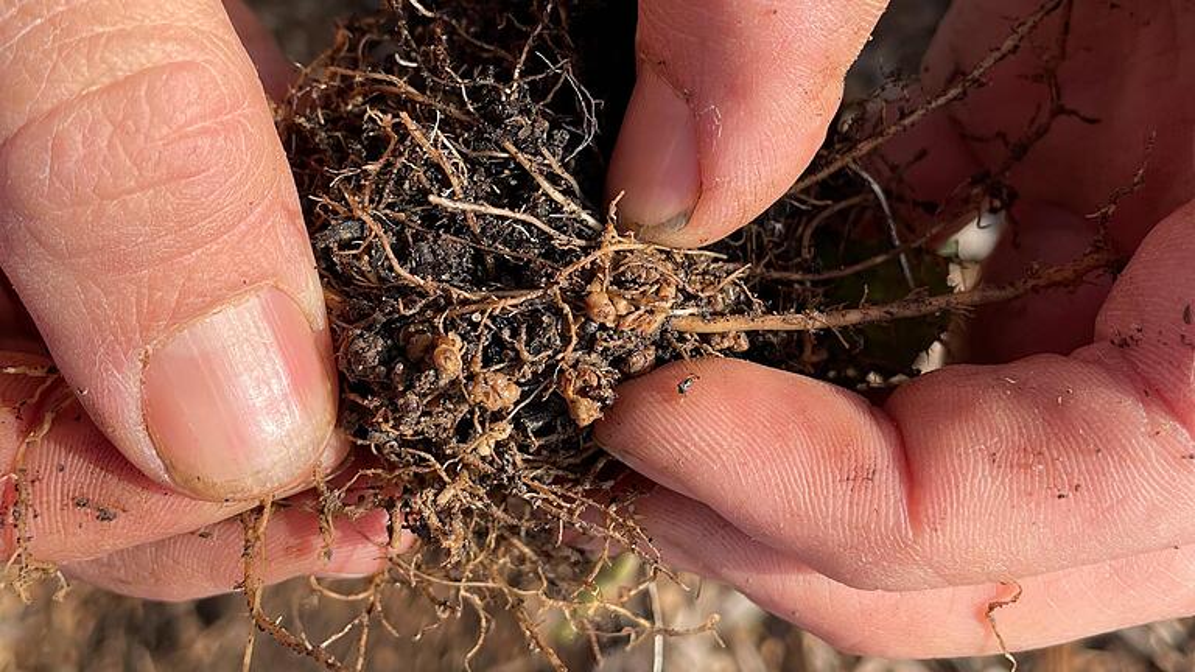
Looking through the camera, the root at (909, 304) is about 12.3 cm away.
